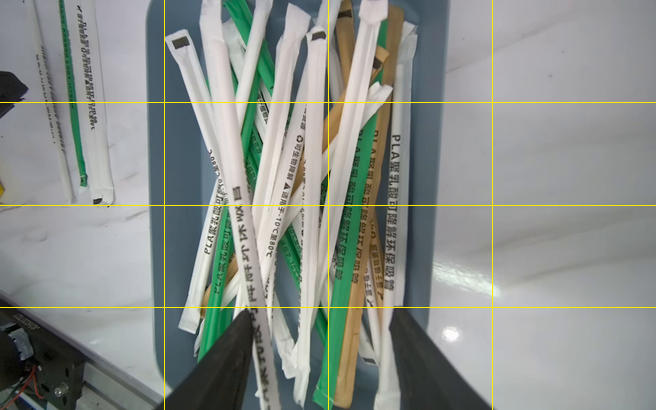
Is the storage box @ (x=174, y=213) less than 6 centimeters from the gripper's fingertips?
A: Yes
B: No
B
